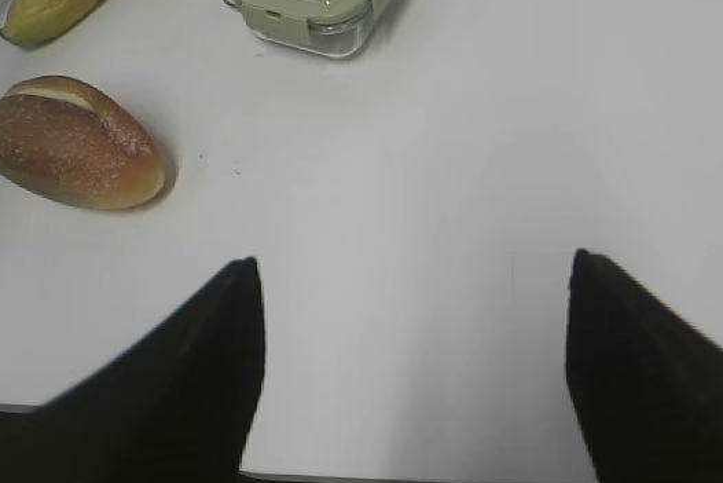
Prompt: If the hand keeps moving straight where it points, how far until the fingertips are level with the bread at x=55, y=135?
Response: I'd say 24.1 cm.

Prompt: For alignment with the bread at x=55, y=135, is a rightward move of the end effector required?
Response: no

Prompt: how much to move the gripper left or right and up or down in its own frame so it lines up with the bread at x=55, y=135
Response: It's 18.6 cm to the left and 6.2 cm down in the gripper's frame.

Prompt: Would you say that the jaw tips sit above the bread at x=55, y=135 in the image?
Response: No.

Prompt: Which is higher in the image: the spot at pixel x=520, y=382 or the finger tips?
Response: The finger tips are higher in the image.

